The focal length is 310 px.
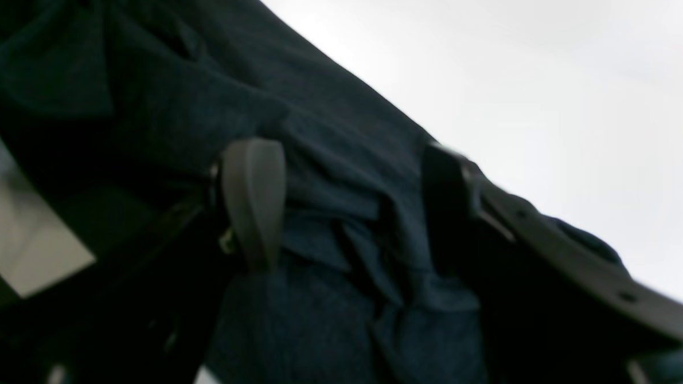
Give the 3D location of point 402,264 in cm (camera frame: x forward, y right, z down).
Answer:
(15.3, 3.0, 3.5)

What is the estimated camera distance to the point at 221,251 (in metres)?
0.087

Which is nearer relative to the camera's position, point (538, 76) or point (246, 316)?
point (246, 316)

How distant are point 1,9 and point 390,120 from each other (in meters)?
0.217

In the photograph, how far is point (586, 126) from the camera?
0.723 ft

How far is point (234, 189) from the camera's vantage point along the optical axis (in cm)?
8.1

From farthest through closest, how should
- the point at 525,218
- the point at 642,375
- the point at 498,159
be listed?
1. the point at 498,159
2. the point at 525,218
3. the point at 642,375

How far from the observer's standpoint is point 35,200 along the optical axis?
0.541 ft

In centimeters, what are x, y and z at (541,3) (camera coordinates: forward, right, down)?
(23.8, 15.6, -14.7)

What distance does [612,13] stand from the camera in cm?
24.7

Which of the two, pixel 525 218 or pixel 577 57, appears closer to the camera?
pixel 525 218

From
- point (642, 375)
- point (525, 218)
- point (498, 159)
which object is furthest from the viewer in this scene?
point (498, 159)

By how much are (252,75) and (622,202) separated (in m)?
0.260

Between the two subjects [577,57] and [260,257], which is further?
[577,57]

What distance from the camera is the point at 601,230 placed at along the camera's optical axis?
0.205m

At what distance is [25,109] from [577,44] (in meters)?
0.348

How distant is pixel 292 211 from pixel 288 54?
97 millimetres

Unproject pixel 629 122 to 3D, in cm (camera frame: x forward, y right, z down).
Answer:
(22.7, 21.6, -5.2)

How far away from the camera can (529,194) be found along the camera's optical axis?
203 millimetres

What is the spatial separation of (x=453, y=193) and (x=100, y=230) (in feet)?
0.572

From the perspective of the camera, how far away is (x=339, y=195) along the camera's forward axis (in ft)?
0.499

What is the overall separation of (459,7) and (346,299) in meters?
0.218

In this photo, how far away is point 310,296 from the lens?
0.169 m
